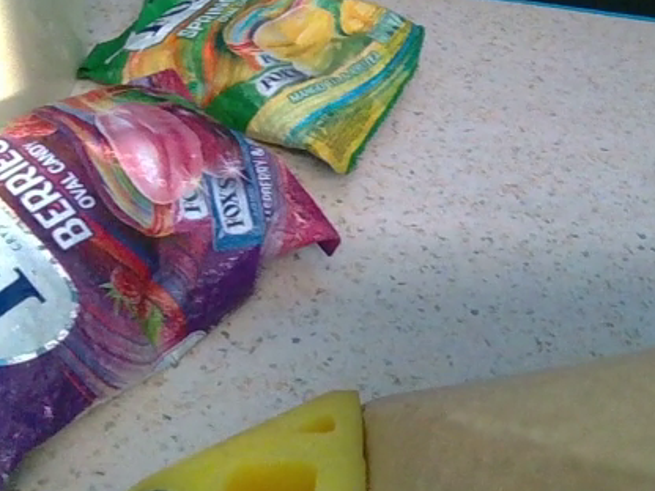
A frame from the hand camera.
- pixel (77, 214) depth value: 203 mm
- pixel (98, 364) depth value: 190 mm
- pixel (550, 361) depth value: 237 mm
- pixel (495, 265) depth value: 268 mm
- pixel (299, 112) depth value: 277 mm
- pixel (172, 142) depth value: 231 mm
